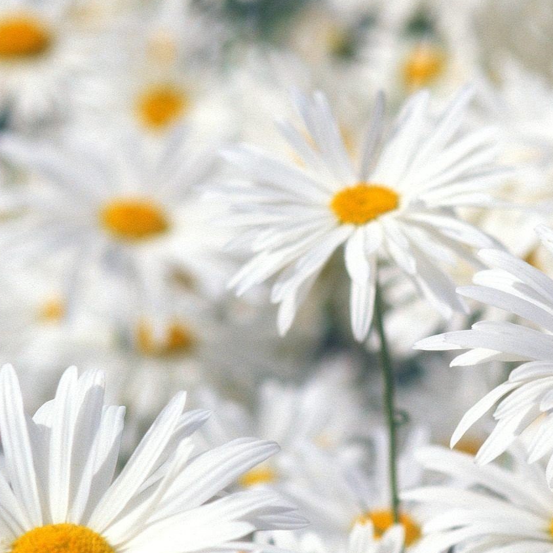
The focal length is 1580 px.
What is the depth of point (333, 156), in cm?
36.4
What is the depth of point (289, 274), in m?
0.35
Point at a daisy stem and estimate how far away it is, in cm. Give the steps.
Location: (388, 401)
Endpoints: (378, 284), (397, 521)
Span in the image = √((397 - 378)² + (521 - 284)²) = 238 px
Actual span ≈ 5.3 cm
Distance = focal length · actual span / span in the image = 1580 · 5.3 / 238 = 35.2 cm
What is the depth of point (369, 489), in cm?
39.0
